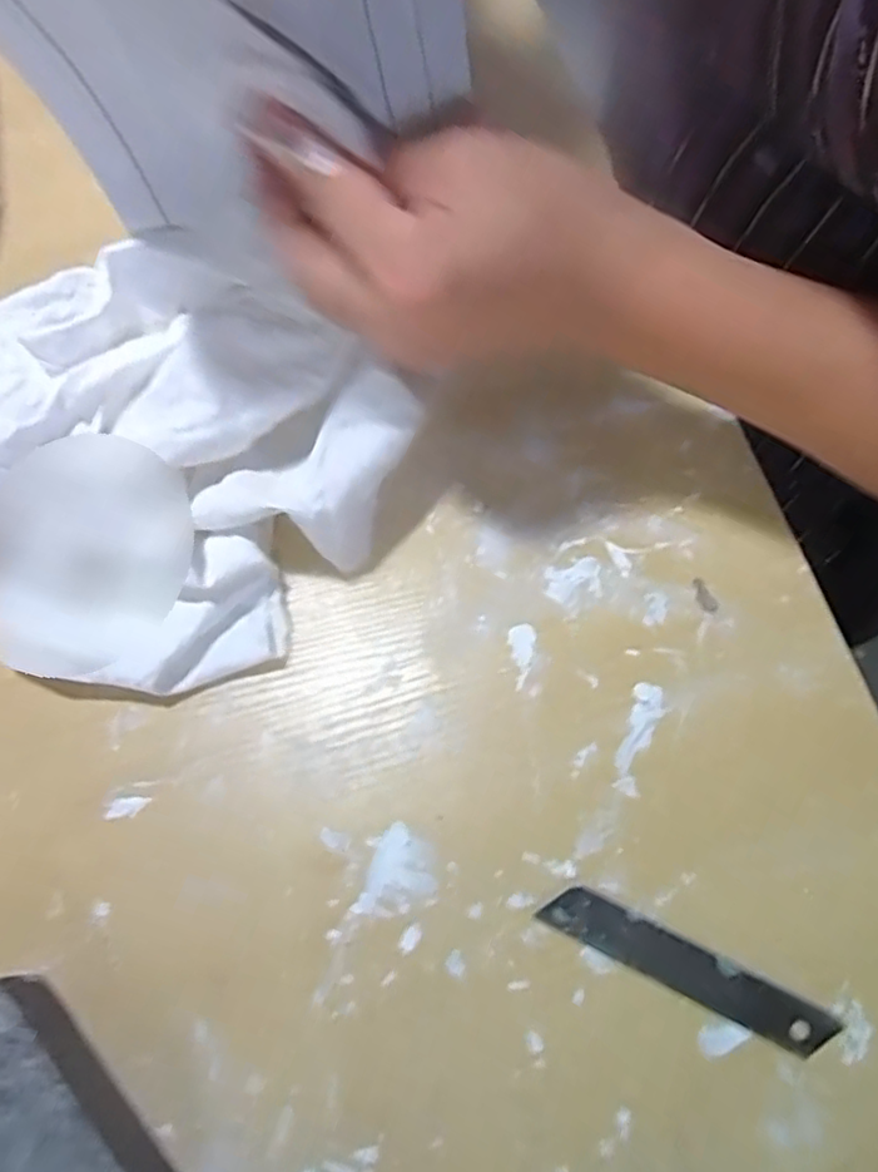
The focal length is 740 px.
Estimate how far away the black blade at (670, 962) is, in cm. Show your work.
Edge pixels: (552, 901), (828, 1041)
Real span ≈ 10.3 cm
Span in pixels = √((828 - 552)² + (1041 - 901)²) = 309 px
Distance from the camera = focal length × real span / span in pixels = 740 × 10.3 / 309 = 24.7 cm
